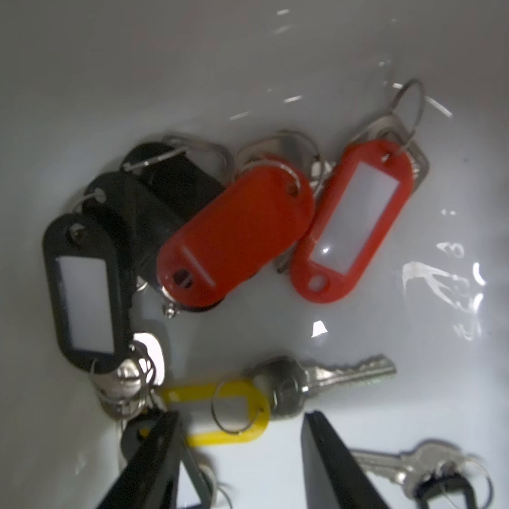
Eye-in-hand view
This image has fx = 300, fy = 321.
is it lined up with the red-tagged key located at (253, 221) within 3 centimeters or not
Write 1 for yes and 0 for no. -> 0
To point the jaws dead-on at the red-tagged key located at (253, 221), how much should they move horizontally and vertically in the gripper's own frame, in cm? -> right: 0.7 centimeters / up: 5.8 centimeters
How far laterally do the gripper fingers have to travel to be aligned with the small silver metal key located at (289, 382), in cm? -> right: 2.1 centimeters
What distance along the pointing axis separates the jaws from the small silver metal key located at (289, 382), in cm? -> approx. 1.4 centimeters
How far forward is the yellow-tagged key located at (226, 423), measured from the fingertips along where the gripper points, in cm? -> approx. 1.0 centimeters
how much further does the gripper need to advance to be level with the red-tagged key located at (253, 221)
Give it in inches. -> approx. 0.7 inches
